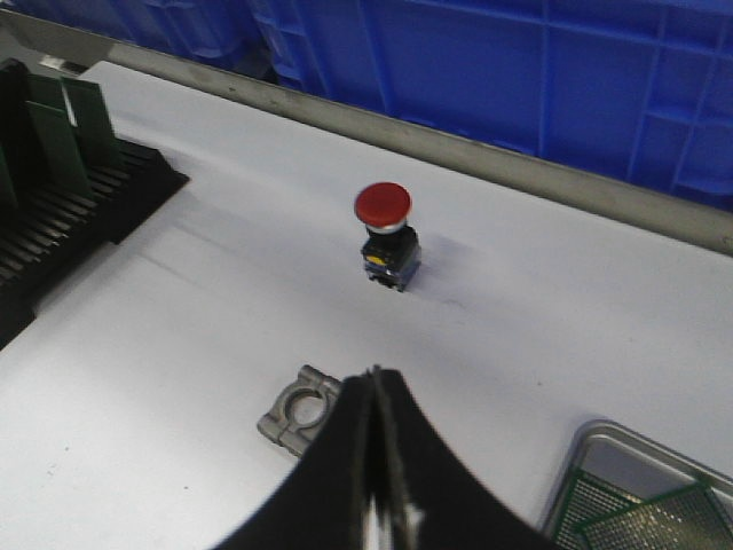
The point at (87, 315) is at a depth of 448 mm.
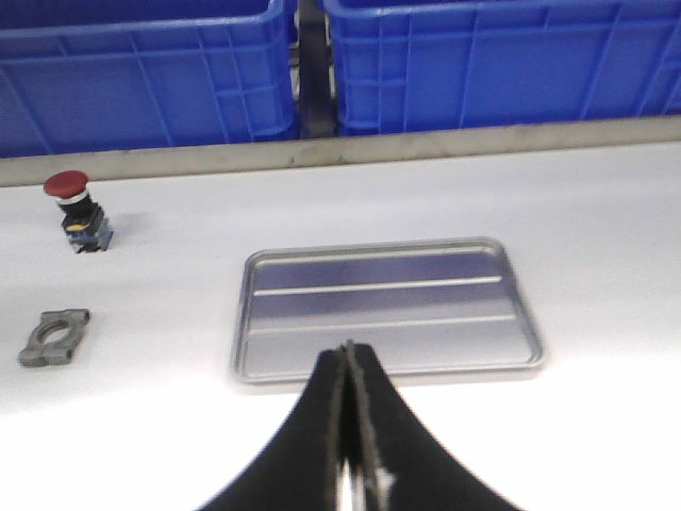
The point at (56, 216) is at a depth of 569 mm.
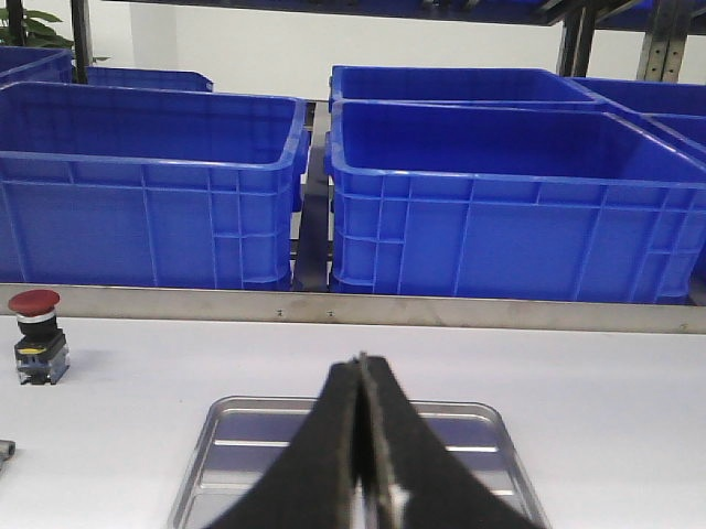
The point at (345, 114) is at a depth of 815 mm.
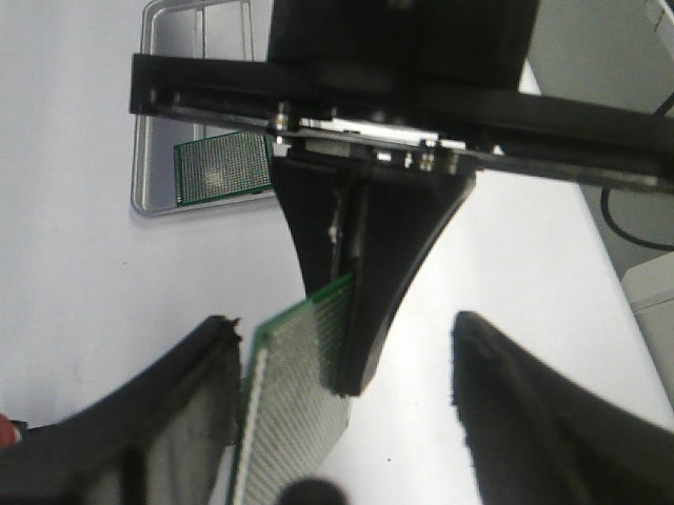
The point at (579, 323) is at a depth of 328 mm.
